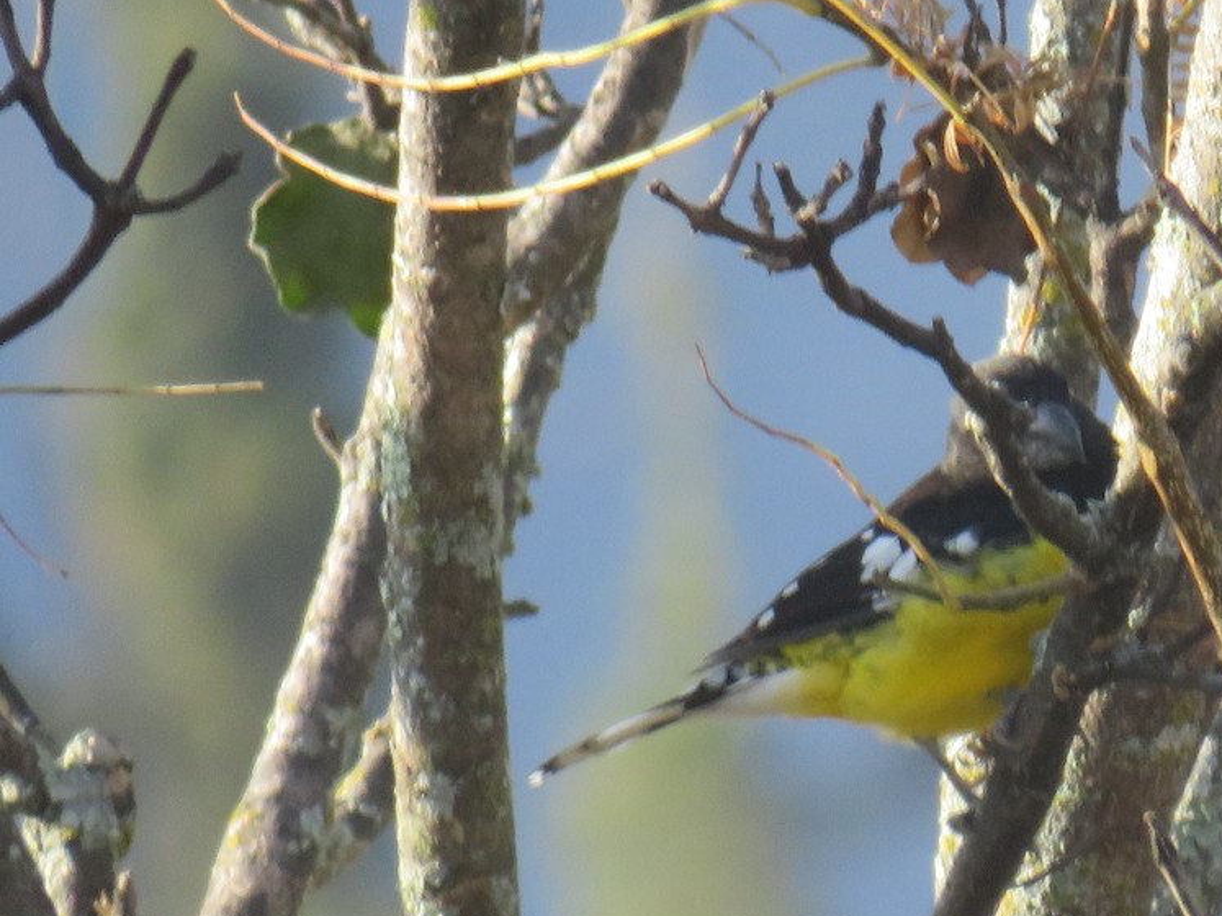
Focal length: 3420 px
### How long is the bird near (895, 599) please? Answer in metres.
0.208 m.

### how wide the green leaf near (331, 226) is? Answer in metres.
0.044 m.

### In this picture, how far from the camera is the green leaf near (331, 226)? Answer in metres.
0.811 m.

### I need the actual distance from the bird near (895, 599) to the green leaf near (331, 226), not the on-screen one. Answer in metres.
0.292 m.

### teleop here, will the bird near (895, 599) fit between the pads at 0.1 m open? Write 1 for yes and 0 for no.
1

